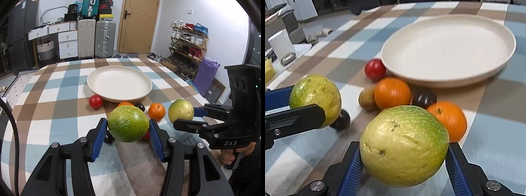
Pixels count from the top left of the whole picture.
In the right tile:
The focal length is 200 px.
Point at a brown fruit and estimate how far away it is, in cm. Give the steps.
Location: (367, 98)
Edges: (365, 88), (368, 111)
Span in the image = sqrt((368 - 365)**2 + (111 - 88)**2) = 23 px
True span ~ 2.9 cm
Distance = focal length * true span / span in the image = 200 * 2.9 / 23 = 25.2 cm
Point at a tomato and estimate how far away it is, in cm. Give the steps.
Location: (375, 68)
Edges: (365, 76), (383, 64)
Span in the image = sqrt((383 - 365)**2 + (76 - 64)**2) = 22 px
True span ~ 3.3 cm
Distance = focal length * true span / span in the image = 200 * 3.3 / 22 = 30.0 cm
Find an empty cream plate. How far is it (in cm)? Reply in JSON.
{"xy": [448, 51], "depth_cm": 32.2}
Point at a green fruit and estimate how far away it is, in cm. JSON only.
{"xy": [315, 98], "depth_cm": 13.6}
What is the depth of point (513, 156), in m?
0.17
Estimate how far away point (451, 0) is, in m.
1.93
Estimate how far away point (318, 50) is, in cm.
47.9
